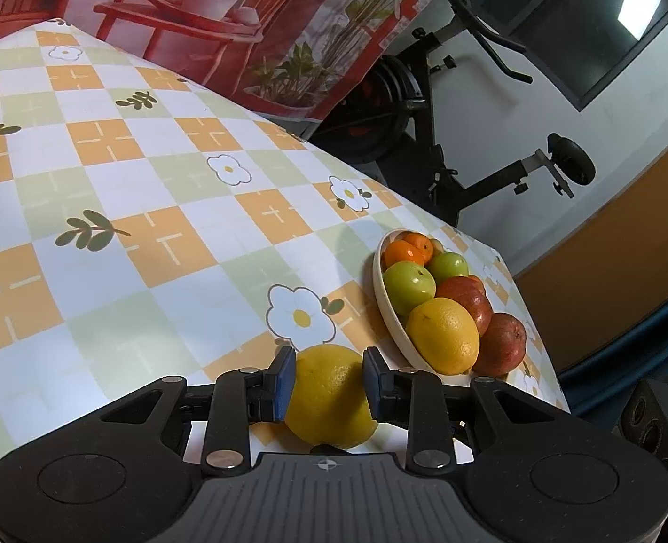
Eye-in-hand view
Hey, which is nearer the camera, pixel x=455, y=517 or pixel x=402, y=108?
Answer:
Pixel x=455, y=517
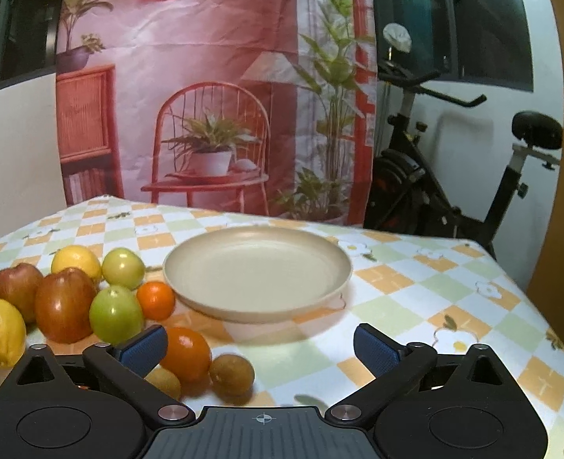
Hey, which is nearer the camera, pixel x=197, y=399 or pixel x=365, y=84?
Answer:
Pixel x=197, y=399
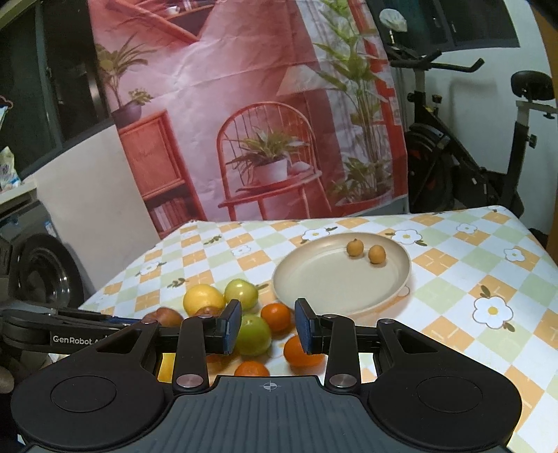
Hey, which is nearer the camera, pixel x=375, y=116 or pixel x=342, y=222?
Answer:
Pixel x=342, y=222
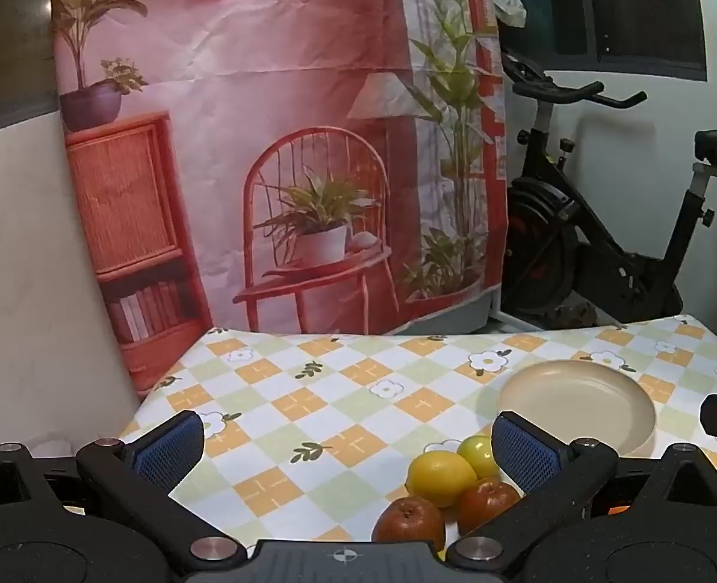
Hey, which is nearer the camera, pixel x=141, y=313 or pixel x=463, y=207?
Answer:
Pixel x=141, y=313
